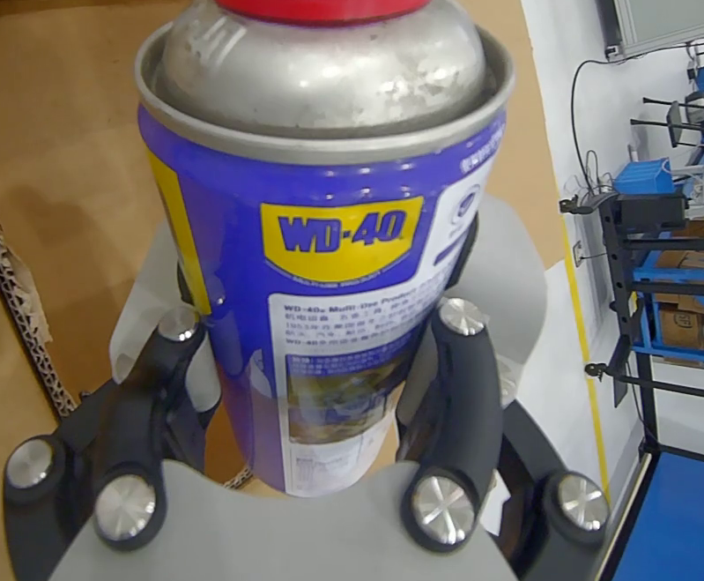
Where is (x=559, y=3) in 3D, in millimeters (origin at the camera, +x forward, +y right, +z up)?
(2244, 1198, 1621)

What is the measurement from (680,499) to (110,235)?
3.730 meters

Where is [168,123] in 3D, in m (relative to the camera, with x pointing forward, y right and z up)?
(0.055, -0.027, 0.024)

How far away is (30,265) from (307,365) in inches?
10.38

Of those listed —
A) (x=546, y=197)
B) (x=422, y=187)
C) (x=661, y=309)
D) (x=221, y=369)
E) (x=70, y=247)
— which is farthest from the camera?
(x=661, y=309)

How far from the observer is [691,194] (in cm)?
245.8

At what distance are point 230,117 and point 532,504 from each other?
79 millimetres

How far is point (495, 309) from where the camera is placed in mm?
96

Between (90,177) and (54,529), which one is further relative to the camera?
(90,177)

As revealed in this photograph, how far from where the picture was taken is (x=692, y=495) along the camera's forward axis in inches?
115.48

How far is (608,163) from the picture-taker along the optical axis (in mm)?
2759

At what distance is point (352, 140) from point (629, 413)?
3.666 meters

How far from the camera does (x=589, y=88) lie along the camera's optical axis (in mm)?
2537

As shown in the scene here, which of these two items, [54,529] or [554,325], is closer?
[54,529]

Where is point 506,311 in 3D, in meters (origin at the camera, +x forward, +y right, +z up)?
(0.095, 0.032, -0.004)

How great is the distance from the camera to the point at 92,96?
0.259m

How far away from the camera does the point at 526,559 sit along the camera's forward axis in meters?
0.073

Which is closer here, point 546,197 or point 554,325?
point 546,197

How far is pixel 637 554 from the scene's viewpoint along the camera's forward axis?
274.6 cm

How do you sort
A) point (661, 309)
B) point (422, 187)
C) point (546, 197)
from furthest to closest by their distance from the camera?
1. point (661, 309)
2. point (546, 197)
3. point (422, 187)

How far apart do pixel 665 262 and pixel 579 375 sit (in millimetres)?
1022

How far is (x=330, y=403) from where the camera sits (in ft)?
0.328

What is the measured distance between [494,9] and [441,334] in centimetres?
28.5
